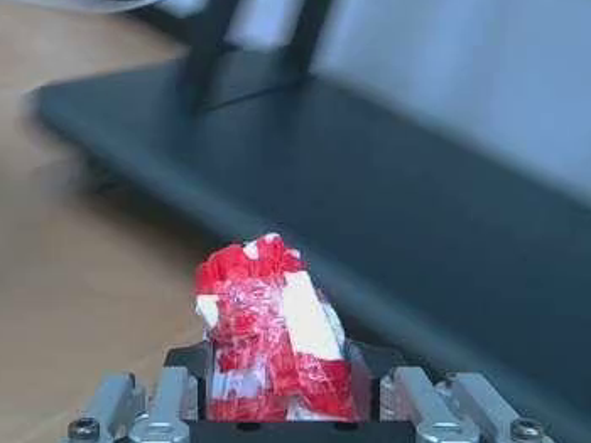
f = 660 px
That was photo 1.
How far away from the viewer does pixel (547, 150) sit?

In camera coordinates, pixel (547, 150) has a depth of 80.7 cm.

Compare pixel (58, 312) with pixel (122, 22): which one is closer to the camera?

Between pixel (58, 312) and pixel (122, 22), the lens is nearest to pixel (58, 312).

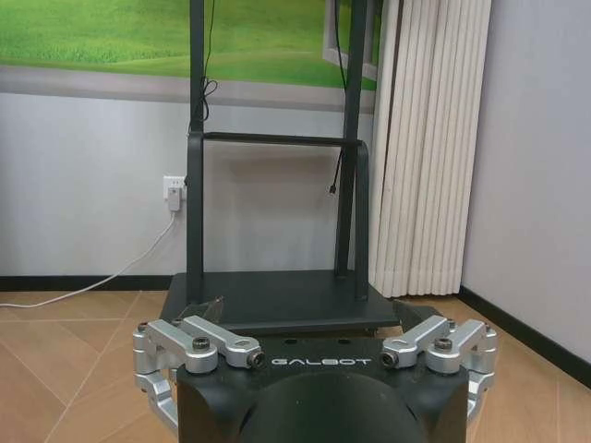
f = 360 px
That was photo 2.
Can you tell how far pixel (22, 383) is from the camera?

The distance between the lens and pixel (22, 383) is 83.5 cm.

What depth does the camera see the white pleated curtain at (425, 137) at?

Looking through the camera, the white pleated curtain at (425, 137) is about 127.1 cm away.

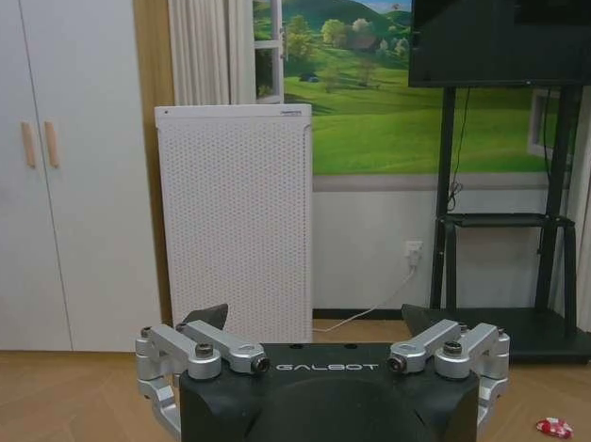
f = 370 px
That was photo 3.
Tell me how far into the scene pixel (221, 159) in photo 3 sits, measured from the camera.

The estimated depth of pixel (221, 159) in photo 3 from the camera is 134.8 cm.

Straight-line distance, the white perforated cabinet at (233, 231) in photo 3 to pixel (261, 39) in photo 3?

Pixel (261, 39) in photo 3 lies at a distance from the white perforated cabinet at (233, 231) in photo 3 of about 97.2 cm.

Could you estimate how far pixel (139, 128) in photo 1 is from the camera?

Measured from the camera, pixel (139, 128) in photo 1 is 60.5 cm away.

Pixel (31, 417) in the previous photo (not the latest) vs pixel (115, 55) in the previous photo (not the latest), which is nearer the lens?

Of pixel (31, 417) in the previous photo (not the latest) and pixel (115, 55) in the previous photo (not the latest), nearest the camera position is pixel (31, 417) in the previous photo (not the latest).

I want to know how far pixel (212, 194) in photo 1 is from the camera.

The photo places pixel (212, 194) in photo 1 at a depth of 54.6 cm.

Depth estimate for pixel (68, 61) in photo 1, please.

The distance between the lens and pixel (68, 61) in photo 1 is 92.4 cm.

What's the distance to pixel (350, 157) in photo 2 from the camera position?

Seen from the camera, pixel (350, 157) in photo 2 lies at a depth of 126.8 cm.

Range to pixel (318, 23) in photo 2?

Pixel (318, 23) in photo 2 lies at roughly 127.3 cm from the camera.

